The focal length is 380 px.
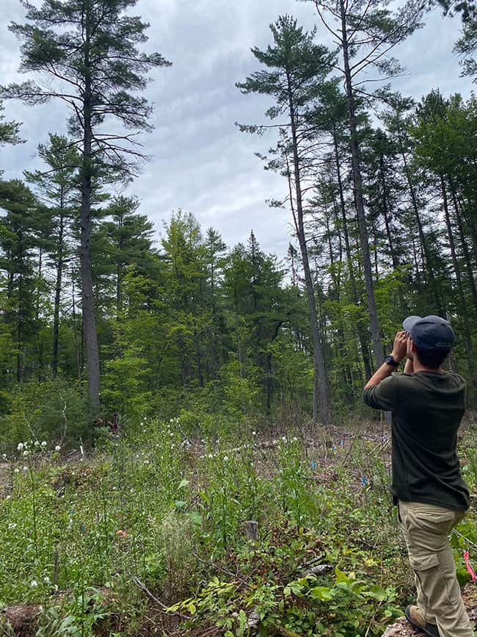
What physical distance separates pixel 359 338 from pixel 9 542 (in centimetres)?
1749

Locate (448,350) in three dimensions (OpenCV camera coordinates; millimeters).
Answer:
(1178, 177, 2102)

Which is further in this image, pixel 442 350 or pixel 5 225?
pixel 5 225

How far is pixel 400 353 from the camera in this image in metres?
2.31

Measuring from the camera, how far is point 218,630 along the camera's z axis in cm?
231

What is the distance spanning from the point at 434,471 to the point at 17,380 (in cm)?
2184

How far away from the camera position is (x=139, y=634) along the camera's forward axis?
8.04 ft

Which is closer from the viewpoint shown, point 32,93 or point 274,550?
point 274,550

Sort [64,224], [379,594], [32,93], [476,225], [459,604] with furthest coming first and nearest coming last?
[64,224] → [476,225] → [32,93] → [379,594] → [459,604]

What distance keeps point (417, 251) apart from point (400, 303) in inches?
109

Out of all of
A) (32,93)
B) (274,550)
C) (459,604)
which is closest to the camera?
(459,604)

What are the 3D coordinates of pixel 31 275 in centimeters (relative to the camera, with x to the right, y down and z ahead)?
(-1100, -227, 1998)

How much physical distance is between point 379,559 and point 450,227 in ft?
60.0

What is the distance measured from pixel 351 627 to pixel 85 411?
34.5 feet

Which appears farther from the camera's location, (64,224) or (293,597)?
(64,224)

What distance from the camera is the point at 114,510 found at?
13.3 feet

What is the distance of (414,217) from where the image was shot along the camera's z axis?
19109 mm

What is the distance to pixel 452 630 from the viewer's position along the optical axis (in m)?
1.93

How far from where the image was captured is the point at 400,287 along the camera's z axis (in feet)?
63.1

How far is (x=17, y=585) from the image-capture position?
2.83 m

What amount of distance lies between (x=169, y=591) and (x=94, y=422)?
30.5 feet

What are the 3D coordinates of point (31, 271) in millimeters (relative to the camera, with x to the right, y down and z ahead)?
(-10913, -2472, 19750)

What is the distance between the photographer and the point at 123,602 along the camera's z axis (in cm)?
260
